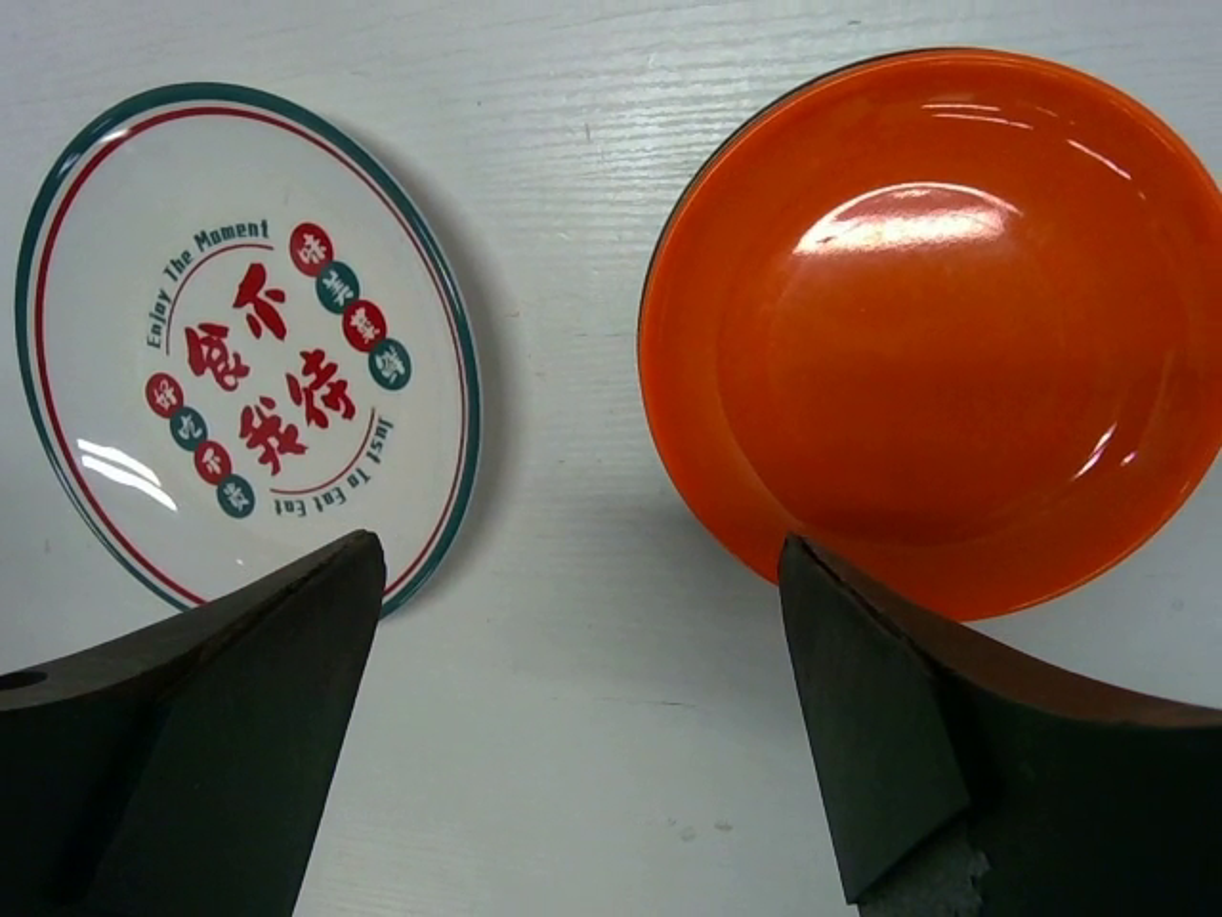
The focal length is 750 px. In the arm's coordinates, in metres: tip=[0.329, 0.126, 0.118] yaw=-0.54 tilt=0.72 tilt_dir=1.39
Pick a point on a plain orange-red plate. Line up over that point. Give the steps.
Plain orange-red plate: at (930, 310)
Where the gripper would land: (672, 468)
Offset right in the picture ~ 0.069 m
Offset up in the picture ~ 0.047 m
Picture right, in the arm's axes = (cos(yaw), sin(yaw)) = (cos(-0.54), sin(-0.54)) = (0.858, -0.514)
Picture up, in the arm's axes = (-sin(yaw), cos(yaw)) = (0.514, 0.858)
Move = offset right * picture right + offset up * picture up = 0.069 * (0.858, -0.514) + 0.047 * (0.514, 0.858) = (0.083, 0.005) m
Target = tip + move = (0.329, 0.126) + (0.083, 0.005) = (0.412, 0.131) m
Length of the move = sqrt(0.083**2 + 0.005**2) = 0.083 m
Lined up already (within 0.02 m)? 0.083 >= 0.02, so no
